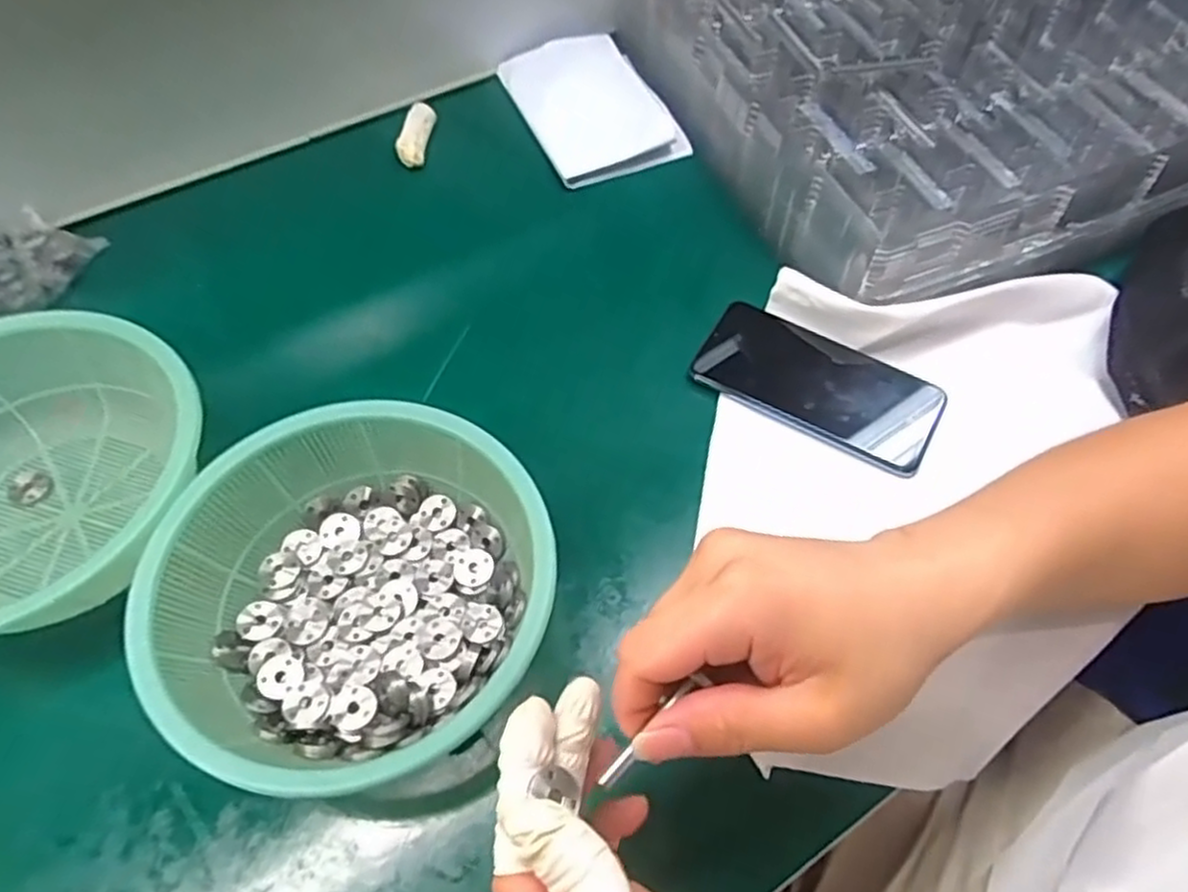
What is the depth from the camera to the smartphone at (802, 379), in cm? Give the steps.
Opposite edges: (708, 335), (931, 437)
Real size across the line of sight ~ 15.7 cm
Size in pixels = sqrt((931 - 708)**2 + (437 - 335)**2) = 245 px
Focal length ~ 740 px
Distance from the camera = focal length * real size / size in pixels = 740 * 15.7 / 245 = 47.4 cm
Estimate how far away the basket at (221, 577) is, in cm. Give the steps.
Opposite edges: (129, 591), (556, 591)
Real size across the line of sight ~ 21.5 cm
Size in pixels = 556 - 129 = 427 px
Distance from the camera = focal length * real size / size in pixels = 740 * 21.5 / 427 = 37.3 cm
